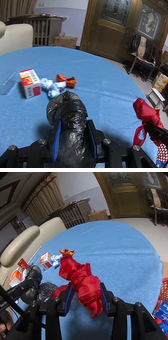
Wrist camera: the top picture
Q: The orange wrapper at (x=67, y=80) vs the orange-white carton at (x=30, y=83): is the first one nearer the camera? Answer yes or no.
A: no
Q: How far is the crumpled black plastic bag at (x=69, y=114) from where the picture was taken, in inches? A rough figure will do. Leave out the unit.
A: 4
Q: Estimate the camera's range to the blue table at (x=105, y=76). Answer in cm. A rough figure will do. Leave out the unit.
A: 45
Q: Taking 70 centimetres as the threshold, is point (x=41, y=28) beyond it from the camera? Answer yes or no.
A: yes
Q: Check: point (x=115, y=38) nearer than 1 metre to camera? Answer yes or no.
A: no
